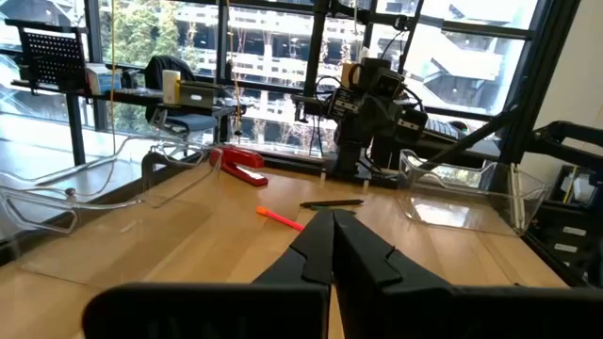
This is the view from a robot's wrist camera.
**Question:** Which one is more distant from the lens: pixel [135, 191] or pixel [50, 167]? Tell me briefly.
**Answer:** Looks like pixel [50, 167].

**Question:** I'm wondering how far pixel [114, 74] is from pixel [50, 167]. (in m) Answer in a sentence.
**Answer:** The distance is about 1.25 m.

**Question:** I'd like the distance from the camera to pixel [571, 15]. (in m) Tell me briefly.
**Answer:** Estimated at 0.58 m.

